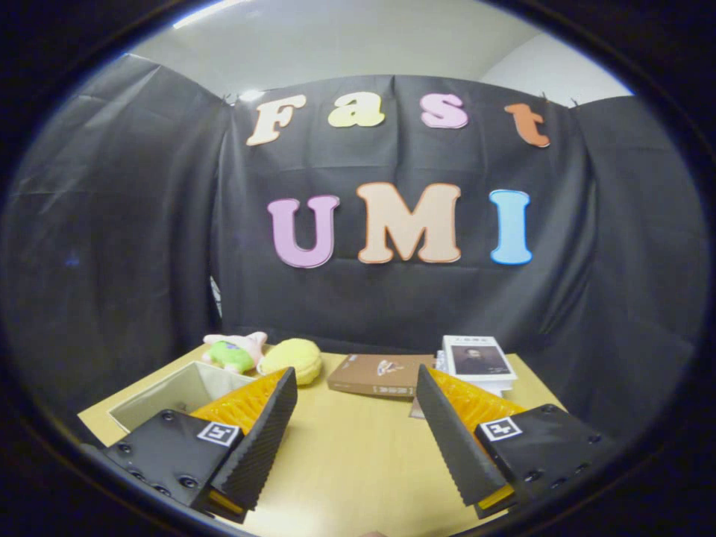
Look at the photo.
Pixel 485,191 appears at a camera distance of 797 millimeters.
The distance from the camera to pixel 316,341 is 983 millimeters.
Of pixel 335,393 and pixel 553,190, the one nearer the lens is pixel 335,393.
